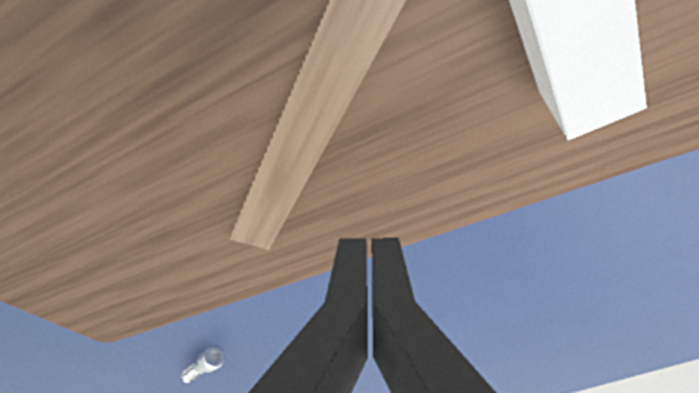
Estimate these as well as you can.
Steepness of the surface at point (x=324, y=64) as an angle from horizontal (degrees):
0
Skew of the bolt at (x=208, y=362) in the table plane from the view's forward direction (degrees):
38
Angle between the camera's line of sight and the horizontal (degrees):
44
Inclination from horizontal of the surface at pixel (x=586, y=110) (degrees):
0
